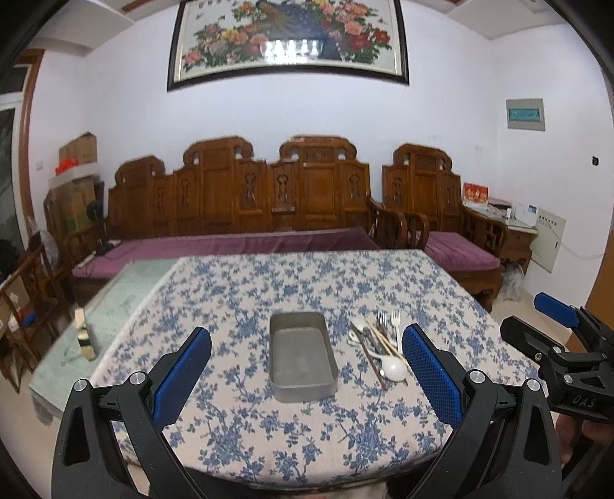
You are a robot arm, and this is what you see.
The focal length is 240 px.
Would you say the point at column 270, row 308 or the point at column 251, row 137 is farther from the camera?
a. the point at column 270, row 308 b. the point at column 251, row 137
b. the point at column 251, row 137
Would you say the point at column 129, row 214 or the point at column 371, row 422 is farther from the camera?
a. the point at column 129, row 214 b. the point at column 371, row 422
a. the point at column 129, row 214
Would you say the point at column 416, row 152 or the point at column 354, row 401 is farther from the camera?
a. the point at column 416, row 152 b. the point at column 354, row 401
a. the point at column 416, row 152
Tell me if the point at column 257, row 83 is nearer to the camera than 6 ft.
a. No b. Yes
b. Yes
